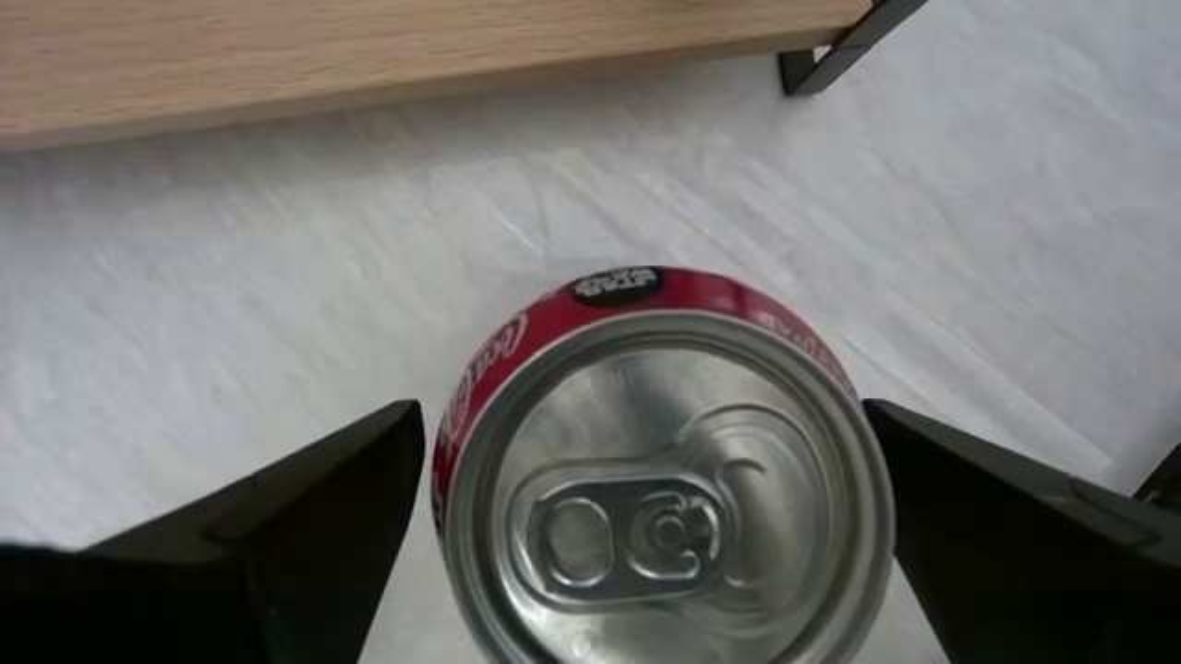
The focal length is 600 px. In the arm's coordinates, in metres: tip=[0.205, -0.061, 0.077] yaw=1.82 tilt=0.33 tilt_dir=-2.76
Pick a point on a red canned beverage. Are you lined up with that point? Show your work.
Red canned beverage: at (667, 508)
Spot straight below the gripper: (645, 433)
Offset right in the image ≈ 0.001 m
Offset up in the image ≈ -0.007 m
Image right, in the arm's axes = (cos(yaw), sin(yaw)) = (cos(1.82), sin(1.82)) = (-0.247, 0.969)
Image up, in the arm's axes = (-sin(yaw), cos(yaw)) = (-0.969, -0.247)
Move = offset right · image right + offset up · image up = 0.001 · (-0.247, 0.969) + (-0.007) · (-0.969, -0.247) = (0.007, 0.003) m
New position = tip + move = (0.205, -0.061) + (0.007, 0.003) = (0.212, -0.058) m
Distance to move = √(0.007² + 0.003²) = 0.008 m
Lined up (within 0.02 m)? 0.008 < 0.02, so yes
